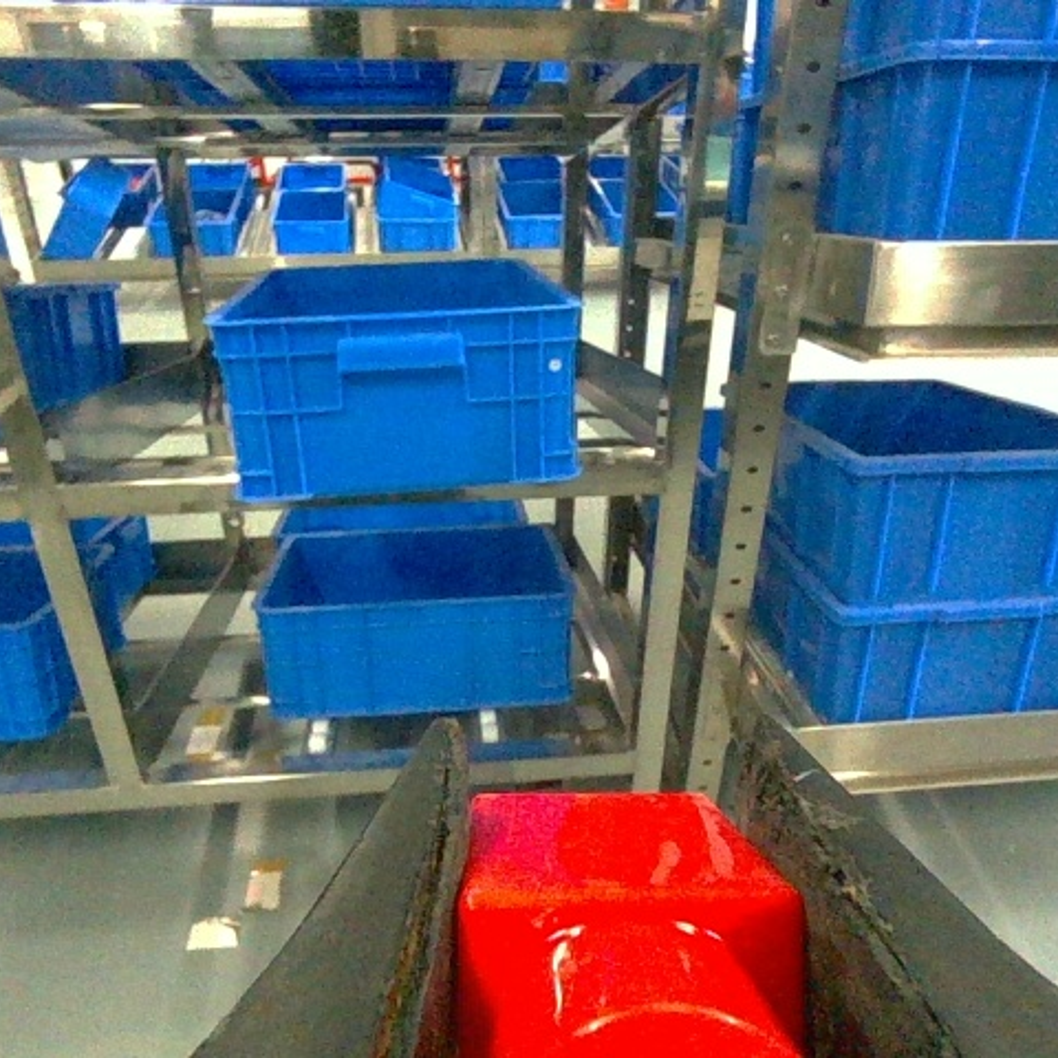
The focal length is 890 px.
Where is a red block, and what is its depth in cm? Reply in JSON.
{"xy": [629, 926], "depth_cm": 7.5}
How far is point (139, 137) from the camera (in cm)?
117.4
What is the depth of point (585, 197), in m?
1.466
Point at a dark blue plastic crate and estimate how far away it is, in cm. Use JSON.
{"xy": [424, 618], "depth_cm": 115.9}
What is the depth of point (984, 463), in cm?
91.9
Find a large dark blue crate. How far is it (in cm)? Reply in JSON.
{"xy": [373, 375], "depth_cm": 75.8}
